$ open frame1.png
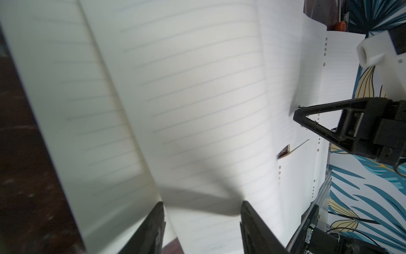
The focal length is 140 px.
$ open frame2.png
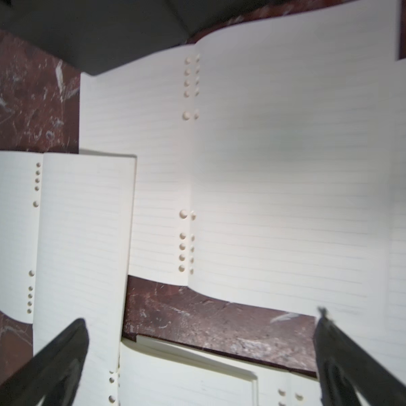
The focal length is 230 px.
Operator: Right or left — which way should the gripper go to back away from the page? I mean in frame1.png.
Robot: right
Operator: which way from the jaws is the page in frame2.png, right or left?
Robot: left
